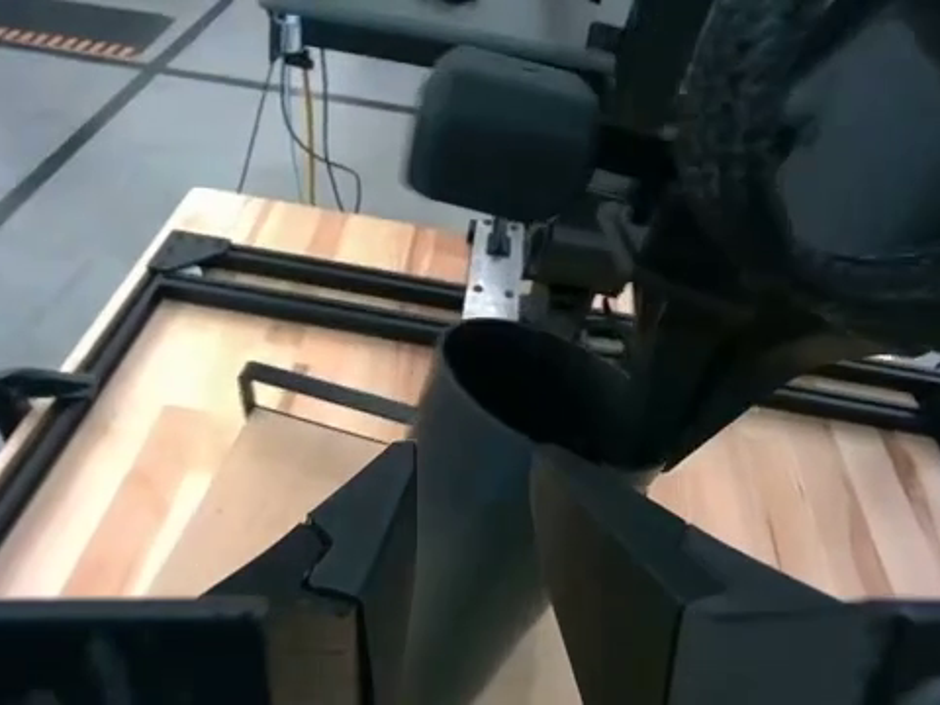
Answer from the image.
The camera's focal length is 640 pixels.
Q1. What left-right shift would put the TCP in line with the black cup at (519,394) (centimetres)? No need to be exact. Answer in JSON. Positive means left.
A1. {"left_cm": -2}

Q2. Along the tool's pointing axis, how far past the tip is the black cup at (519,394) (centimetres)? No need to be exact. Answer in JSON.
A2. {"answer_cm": 10}

